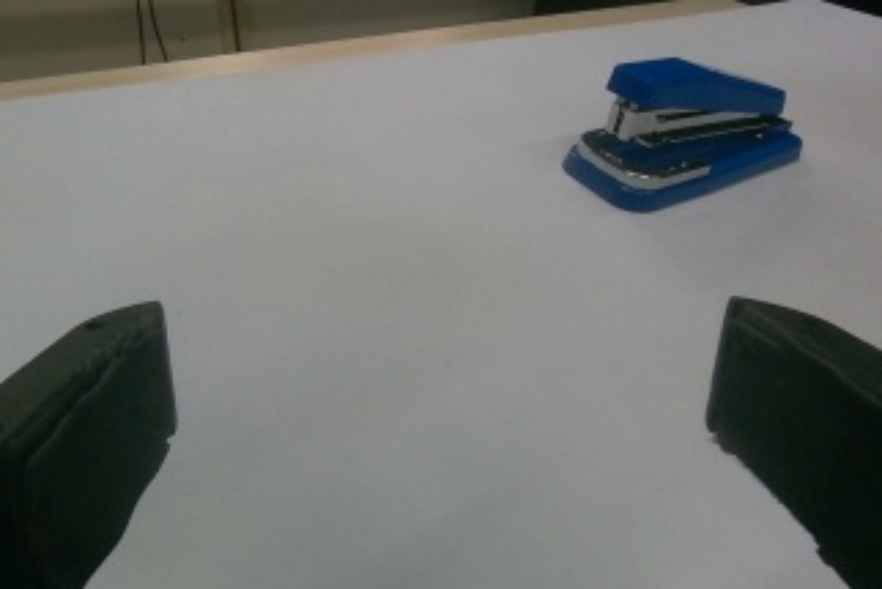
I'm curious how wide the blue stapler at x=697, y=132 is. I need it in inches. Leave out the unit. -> 2.6
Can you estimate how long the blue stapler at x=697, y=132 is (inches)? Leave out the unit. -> 4.5
